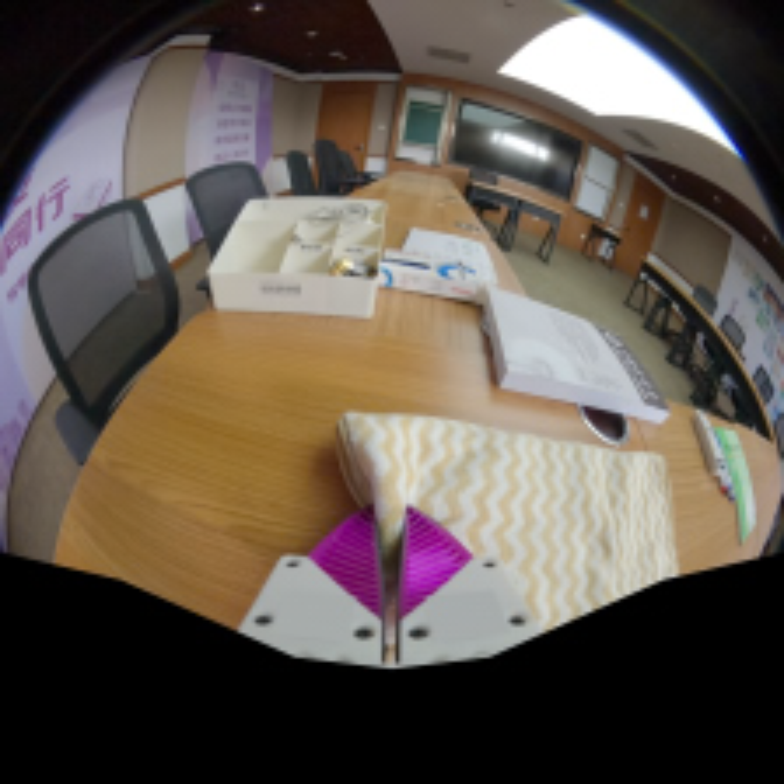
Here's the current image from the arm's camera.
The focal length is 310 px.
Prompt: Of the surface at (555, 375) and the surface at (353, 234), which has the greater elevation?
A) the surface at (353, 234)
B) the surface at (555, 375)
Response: A)

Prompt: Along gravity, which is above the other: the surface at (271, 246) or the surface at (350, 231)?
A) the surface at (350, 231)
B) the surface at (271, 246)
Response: A)

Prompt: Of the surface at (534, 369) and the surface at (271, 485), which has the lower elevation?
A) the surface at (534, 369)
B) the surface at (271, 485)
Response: B)

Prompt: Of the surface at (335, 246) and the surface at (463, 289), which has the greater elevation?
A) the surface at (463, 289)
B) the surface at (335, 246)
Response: B)

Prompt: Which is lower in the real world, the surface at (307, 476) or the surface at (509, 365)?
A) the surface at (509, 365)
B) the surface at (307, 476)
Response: B)

